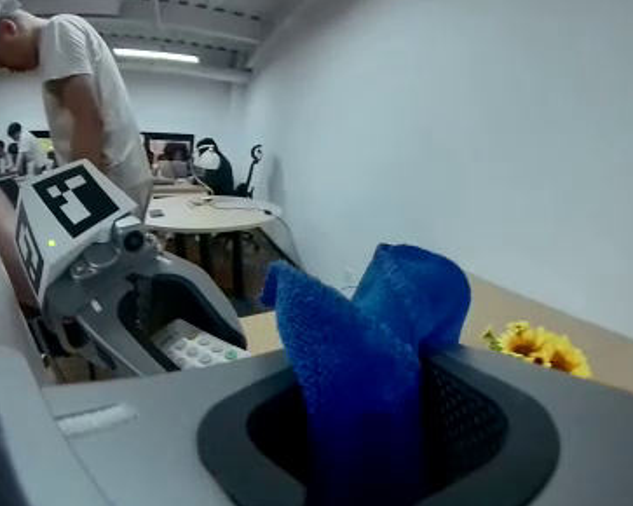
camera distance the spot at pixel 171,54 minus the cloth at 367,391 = 327 centimeters
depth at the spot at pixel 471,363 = 8 centimeters
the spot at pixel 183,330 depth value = 21 centimeters
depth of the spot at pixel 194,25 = 266 centimeters
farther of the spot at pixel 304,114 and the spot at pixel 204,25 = The spot at pixel 204,25
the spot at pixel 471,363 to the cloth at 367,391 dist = 4 centimeters
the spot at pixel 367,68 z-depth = 123 centimeters
